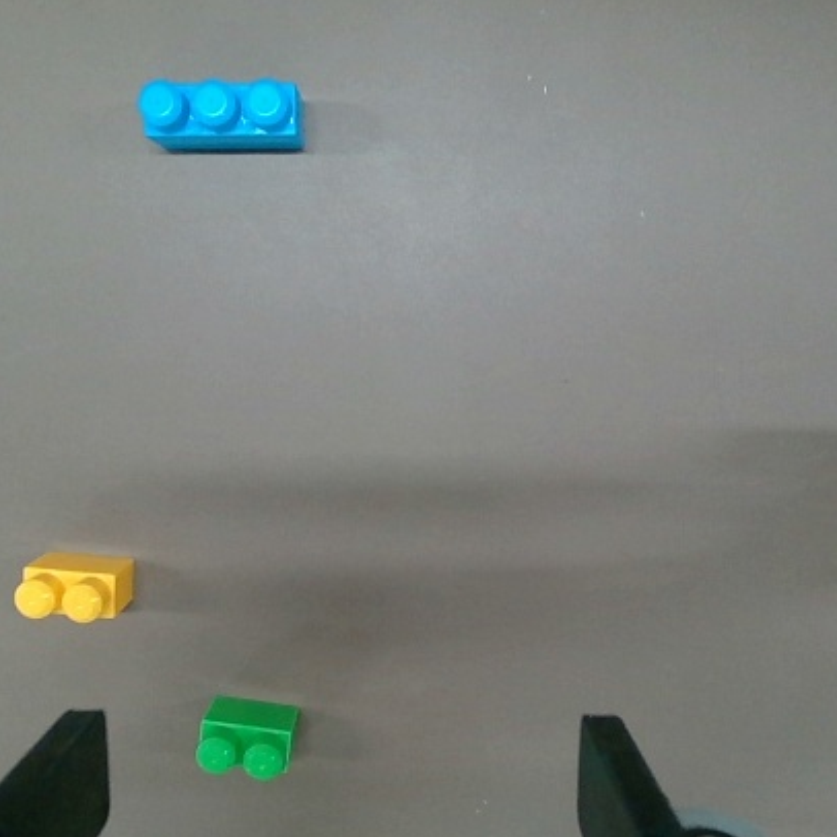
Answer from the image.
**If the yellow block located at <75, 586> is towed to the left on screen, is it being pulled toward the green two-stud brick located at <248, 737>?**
no

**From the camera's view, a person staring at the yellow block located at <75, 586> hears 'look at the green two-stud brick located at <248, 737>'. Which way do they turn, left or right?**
right

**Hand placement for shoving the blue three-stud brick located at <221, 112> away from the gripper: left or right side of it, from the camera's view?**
right

